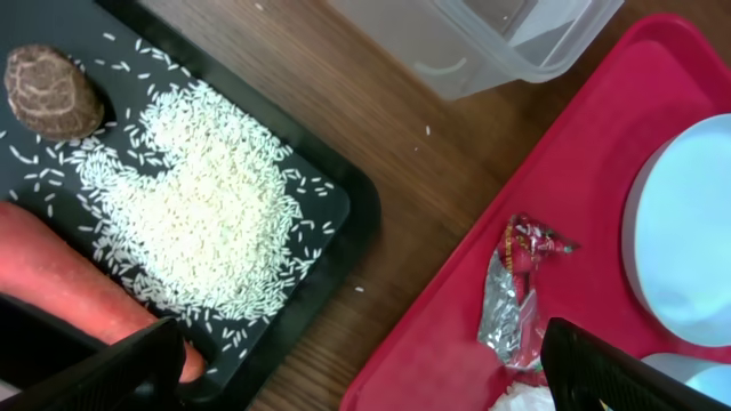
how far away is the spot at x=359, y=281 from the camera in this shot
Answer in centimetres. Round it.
25
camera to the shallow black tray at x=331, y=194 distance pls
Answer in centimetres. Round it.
24
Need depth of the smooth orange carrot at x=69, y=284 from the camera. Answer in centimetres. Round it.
19
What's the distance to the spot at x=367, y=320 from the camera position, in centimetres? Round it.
26
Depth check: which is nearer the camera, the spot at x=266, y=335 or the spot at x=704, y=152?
spot at x=266, y=335
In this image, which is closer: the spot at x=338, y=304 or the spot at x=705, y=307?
spot at x=338, y=304
